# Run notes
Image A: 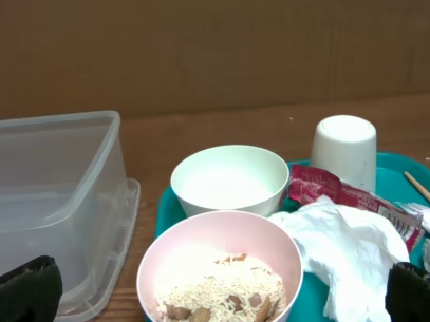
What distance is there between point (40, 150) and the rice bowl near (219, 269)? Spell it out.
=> twenty-six centimetres
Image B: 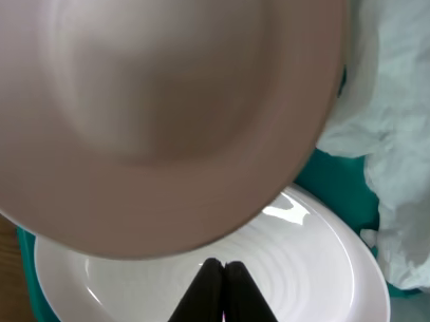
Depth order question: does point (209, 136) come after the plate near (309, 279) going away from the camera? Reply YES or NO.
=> NO
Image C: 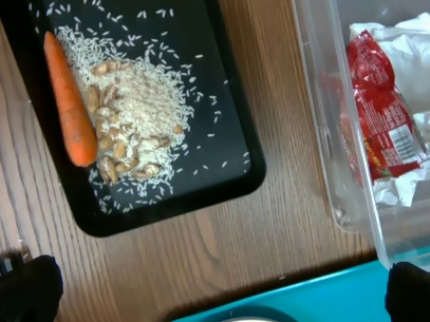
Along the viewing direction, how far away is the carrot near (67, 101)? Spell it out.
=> thirty-three centimetres
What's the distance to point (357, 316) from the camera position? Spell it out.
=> thirty-eight centimetres
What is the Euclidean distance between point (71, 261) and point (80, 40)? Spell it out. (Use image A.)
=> forty-one centimetres
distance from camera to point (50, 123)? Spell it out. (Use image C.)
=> thirty-three centimetres
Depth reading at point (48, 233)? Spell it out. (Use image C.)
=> thirty-seven centimetres
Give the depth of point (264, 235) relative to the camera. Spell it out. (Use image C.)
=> thirty-seven centimetres
